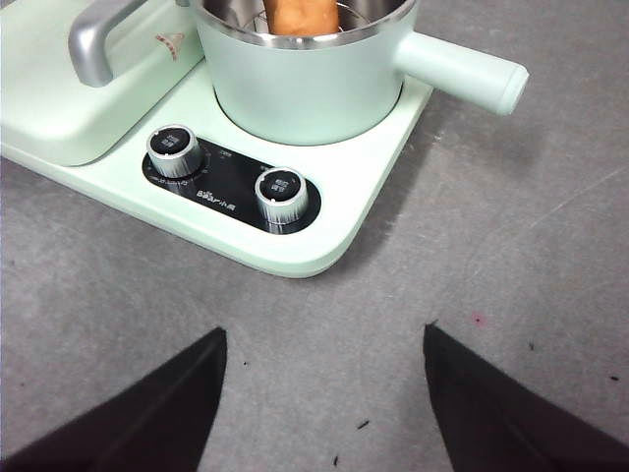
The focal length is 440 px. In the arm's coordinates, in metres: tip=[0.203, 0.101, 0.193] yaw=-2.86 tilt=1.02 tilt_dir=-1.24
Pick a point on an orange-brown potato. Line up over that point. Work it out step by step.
Orange-brown potato: pixel (302, 15)
Spot straight below the gripper: (342, 463)
Offset right in the image ≈ -0.018 m
Offset up in the image ≈ 0.237 m
Image right, in the arm's axes = (cos(yaw), sin(yaw)) = (cos(-2.86), sin(-2.86)) = (-0.961, -0.278)
Image up, in the arm's axes = (-sin(yaw), cos(yaw)) = (0.278, -0.961)
Move = offset right * image right + offset up * image up = -0.018 * (-0.961, -0.278) + 0.237 * (0.278, -0.961) = (0.083, -0.223) m
Target = tip + move = (0.203, 0.101) + (0.083, -0.223) = (0.286, -0.122) m
Distance to move = sqrt(0.083^2 + (-0.223)^2) = 0.238 m
Lined up to begin with (within 0.02 m)? 0.238 >= 0.02, so no
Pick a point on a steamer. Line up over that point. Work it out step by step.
Steamer: pixel (306, 83)
Spot straight below the gripper: (342, 463)
Offset right in the image ≈ -0.016 m
Offset up in the image ≈ 0.194 m
Image right, in the arm's axes = (cos(yaw), sin(yaw)) = (cos(-2.86), sin(-2.86)) = (-0.961, -0.278)
Image up, in the arm's axes = (-sin(yaw), cos(yaw)) = (0.278, -0.961)
Move = offset right * image right + offset up * image up = -0.016 * (-0.961, -0.278) + 0.194 * (0.278, -0.961) = (0.069, -0.182) m
Target = tip + move = (0.203, 0.101) + (0.069, -0.182) = (0.272, -0.081) m
Distance to move = sqrt(0.069^2 + (-0.182)^2) = 0.195 m
Lined up to begin with (within 0.02 m)? 0.195 >= 0.02, so no
